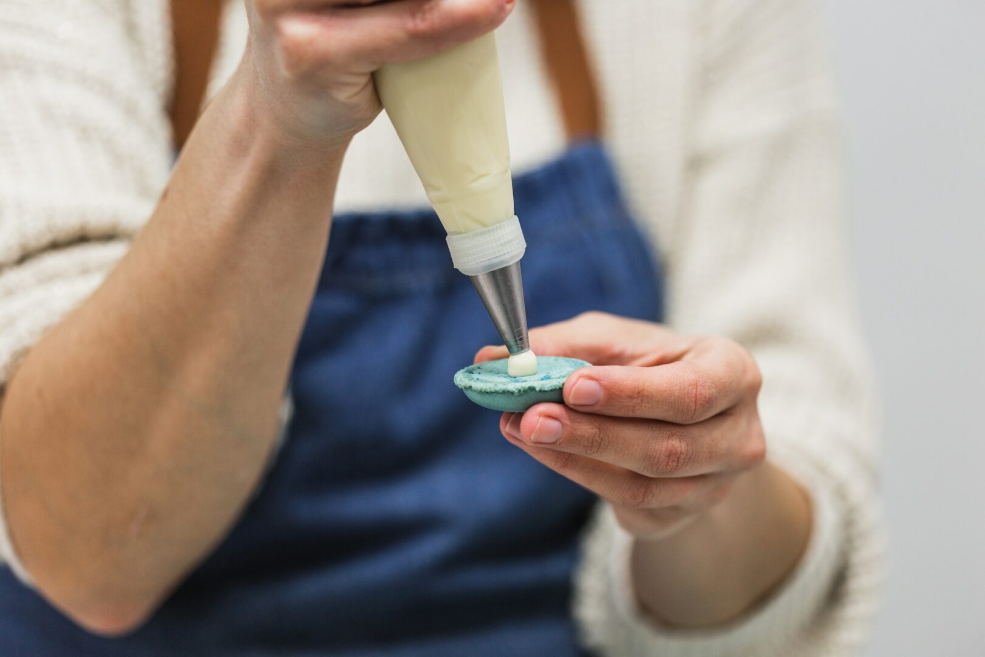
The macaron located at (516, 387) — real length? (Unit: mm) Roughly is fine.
~45 millimeters
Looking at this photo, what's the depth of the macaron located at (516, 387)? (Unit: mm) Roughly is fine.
~387 millimeters
